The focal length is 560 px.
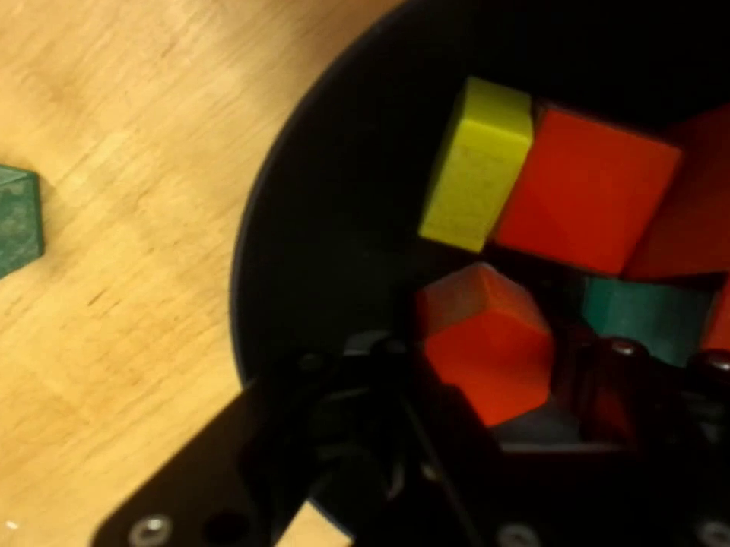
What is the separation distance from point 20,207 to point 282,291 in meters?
0.106

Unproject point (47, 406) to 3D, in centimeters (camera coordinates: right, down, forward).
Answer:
(-13.4, 5.6, 24.1)

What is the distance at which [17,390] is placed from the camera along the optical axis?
9.41 inches

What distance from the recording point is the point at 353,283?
16.7 centimetres

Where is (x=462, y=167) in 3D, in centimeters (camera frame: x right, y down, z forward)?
(2.4, -2.6, 13.6)

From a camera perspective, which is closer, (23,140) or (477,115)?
(477,115)

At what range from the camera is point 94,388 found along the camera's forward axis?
0.233 m

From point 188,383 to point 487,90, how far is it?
0.161 metres

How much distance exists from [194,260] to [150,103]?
0.054m

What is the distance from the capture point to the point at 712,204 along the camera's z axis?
13.1 cm

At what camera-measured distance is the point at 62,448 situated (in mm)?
250

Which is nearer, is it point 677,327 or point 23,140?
point 677,327

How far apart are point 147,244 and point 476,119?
0.129m

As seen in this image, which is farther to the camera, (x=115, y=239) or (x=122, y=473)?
(x=122, y=473)

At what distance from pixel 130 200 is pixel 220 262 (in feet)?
0.120

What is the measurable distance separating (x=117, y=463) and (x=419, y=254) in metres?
0.171

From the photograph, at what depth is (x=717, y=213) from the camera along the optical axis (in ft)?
0.422

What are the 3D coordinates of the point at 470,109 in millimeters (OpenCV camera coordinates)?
(25, -39, 131)

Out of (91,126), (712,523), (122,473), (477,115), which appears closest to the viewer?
(712,523)

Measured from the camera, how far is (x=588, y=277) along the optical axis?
16.3 centimetres

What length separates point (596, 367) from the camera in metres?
0.121

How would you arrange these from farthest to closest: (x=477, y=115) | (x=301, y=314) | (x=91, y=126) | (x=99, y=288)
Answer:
(x=99, y=288) > (x=91, y=126) > (x=301, y=314) > (x=477, y=115)

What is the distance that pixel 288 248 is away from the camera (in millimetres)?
144
